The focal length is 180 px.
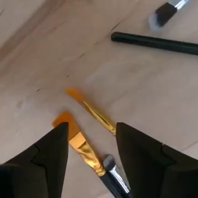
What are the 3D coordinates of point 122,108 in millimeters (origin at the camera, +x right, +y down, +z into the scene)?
(15, 6, 120)

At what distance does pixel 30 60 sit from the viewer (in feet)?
0.32

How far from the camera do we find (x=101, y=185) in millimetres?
148

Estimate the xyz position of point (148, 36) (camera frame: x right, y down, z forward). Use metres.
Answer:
(0.027, -0.035, 0.103)

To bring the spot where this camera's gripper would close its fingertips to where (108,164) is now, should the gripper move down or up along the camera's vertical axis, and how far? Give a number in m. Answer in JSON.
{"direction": "down", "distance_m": 0.030}

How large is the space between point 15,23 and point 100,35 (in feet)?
0.15

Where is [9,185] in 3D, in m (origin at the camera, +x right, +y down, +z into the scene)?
(-0.018, 0.017, 0.034)

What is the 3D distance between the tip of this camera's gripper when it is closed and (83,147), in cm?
2.1

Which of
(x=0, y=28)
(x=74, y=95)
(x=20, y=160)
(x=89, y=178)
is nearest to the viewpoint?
(x=20, y=160)

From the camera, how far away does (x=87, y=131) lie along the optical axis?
12.3 cm

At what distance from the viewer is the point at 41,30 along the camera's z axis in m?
0.09

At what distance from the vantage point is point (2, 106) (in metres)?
0.11

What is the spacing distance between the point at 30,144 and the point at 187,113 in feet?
0.37

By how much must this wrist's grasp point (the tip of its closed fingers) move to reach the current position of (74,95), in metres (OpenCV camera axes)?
(-0.012, -0.022, 0.000)

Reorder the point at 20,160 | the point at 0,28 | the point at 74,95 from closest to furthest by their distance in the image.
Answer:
the point at 20,160 → the point at 0,28 → the point at 74,95

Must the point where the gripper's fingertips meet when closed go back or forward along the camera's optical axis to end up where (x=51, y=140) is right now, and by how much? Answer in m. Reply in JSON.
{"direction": "back", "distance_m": 0.033}

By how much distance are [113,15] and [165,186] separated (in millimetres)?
82

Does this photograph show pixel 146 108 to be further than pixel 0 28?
Yes

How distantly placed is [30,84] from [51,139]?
1.67 inches

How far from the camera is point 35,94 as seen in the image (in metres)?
0.11

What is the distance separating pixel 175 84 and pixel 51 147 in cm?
8.7

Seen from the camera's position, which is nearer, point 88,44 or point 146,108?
point 88,44

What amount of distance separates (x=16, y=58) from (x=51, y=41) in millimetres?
22

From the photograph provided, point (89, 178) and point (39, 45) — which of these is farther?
point (89, 178)

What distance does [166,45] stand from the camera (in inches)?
4.10

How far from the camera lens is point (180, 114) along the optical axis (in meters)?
0.13

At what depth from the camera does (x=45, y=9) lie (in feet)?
0.29
